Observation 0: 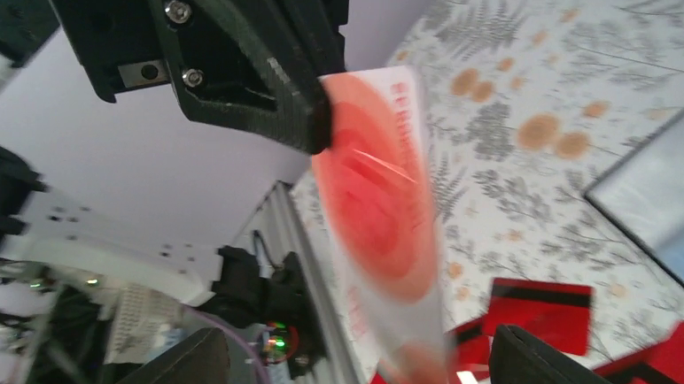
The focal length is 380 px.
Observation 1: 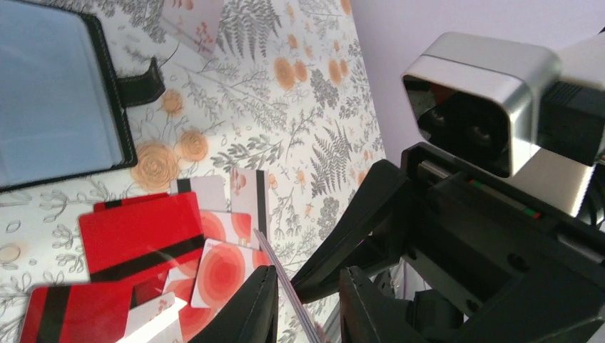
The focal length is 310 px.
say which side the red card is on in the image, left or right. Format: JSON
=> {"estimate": "left"}
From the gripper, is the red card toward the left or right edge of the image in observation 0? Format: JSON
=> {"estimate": "right"}
